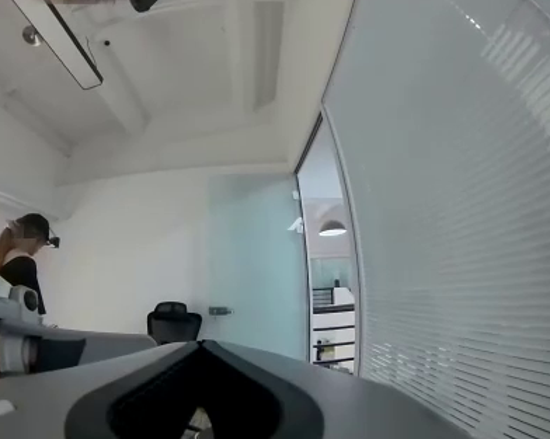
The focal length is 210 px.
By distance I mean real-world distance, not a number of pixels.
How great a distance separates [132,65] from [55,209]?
199.9cm

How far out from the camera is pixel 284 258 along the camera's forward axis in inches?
78.61

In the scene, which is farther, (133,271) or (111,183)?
(111,183)

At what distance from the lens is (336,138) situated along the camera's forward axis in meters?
1.308

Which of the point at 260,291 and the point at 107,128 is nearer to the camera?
the point at 260,291

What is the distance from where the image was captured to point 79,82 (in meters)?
1.056

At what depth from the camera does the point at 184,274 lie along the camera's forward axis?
181.4cm

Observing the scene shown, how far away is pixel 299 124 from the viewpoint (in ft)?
6.093

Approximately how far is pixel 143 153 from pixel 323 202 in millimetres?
2270

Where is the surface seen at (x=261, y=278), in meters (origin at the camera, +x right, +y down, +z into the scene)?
(-0.108, 0.538, 1.911)

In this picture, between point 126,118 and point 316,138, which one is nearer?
point 316,138

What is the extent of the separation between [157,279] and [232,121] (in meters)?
2.054

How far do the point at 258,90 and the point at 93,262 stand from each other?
9.342ft

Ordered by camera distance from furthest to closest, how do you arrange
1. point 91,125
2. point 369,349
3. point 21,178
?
point 91,125 > point 21,178 > point 369,349

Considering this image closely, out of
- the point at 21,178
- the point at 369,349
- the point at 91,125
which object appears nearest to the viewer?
the point at 369,349

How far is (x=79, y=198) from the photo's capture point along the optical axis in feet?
6.091

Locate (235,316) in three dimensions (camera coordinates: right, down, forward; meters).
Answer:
(-0.327, 0.875, 1.773)

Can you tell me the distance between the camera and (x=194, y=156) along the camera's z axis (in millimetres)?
2242

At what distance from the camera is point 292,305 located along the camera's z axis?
6.186 feet

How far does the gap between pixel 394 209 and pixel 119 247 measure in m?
2.291

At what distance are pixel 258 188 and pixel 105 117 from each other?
2.174 metres

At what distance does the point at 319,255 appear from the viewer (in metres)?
3.986

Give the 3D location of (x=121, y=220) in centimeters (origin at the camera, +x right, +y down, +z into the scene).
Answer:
(-162.6, -1.4, 186.6)
